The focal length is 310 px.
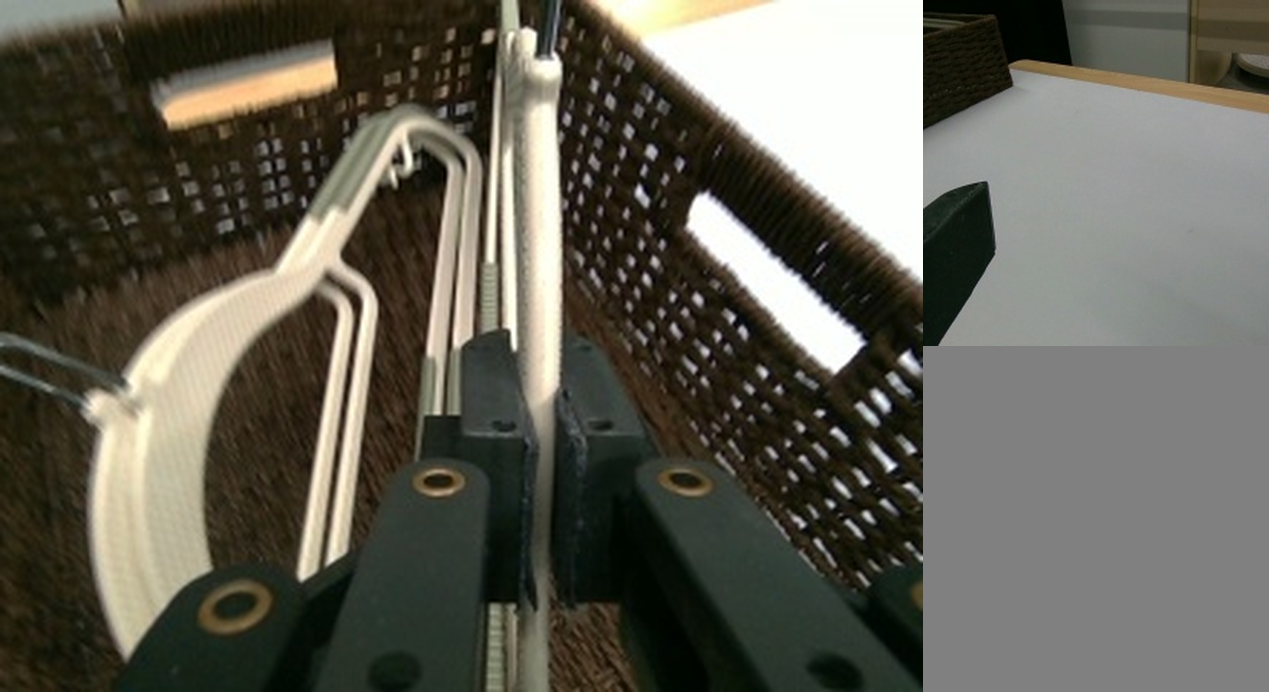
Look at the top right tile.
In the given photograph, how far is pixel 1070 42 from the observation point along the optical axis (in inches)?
71.84

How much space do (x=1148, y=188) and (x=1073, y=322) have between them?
14.5cm

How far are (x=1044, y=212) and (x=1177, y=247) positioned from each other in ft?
0.417

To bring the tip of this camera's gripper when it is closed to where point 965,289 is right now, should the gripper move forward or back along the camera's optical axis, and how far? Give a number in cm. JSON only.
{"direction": "back", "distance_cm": 3.2}

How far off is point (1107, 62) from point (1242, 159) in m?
1.557

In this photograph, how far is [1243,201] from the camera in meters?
0.273

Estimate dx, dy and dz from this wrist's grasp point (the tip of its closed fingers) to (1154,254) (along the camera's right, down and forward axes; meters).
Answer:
(0.032, 0.056, 0.132)

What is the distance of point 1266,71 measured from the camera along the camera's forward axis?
1.649 metres

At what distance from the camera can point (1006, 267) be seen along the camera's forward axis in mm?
256

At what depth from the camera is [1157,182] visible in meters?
0.311

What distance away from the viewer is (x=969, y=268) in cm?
8.1

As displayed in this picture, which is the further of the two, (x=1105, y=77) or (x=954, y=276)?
(x=1105, y=77)

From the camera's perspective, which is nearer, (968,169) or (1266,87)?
(968,169)

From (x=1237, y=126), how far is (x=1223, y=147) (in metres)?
0.050

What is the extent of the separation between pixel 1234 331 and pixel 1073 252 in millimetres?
129

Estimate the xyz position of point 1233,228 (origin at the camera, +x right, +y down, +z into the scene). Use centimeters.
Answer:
(11.4, 4.6, 25.2)

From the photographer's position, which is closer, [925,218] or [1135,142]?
[925,218]

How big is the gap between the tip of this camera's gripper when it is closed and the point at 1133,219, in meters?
0.169

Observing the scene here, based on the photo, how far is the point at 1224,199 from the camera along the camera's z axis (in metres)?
0.278

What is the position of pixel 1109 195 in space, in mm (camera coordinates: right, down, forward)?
(14, 22, 305)

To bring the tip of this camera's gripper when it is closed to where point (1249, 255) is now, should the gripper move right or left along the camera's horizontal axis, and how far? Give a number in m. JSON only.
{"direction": "right", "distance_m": 0.102}

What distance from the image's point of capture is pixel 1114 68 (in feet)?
5.726

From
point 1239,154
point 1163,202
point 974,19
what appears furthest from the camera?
point 974,19

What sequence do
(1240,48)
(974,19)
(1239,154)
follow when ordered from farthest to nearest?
(1240,48)
(974,19)
(1239,154)

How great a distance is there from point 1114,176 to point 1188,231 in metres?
0.102

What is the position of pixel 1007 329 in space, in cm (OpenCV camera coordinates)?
(-6.0, 10.7, 21.5)

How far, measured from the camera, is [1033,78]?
59.2cm
